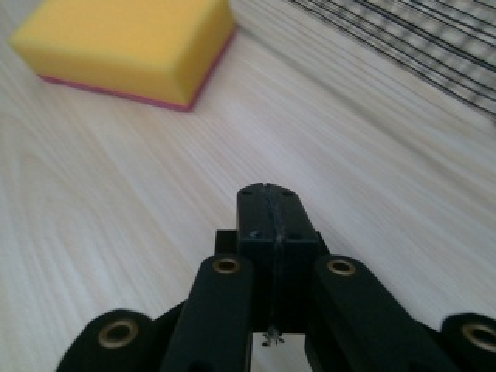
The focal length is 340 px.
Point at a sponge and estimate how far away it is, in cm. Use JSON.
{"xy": [135, 50], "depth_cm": 16.6}
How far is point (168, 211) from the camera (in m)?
0.154
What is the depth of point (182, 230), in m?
0.148
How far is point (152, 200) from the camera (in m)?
0.158
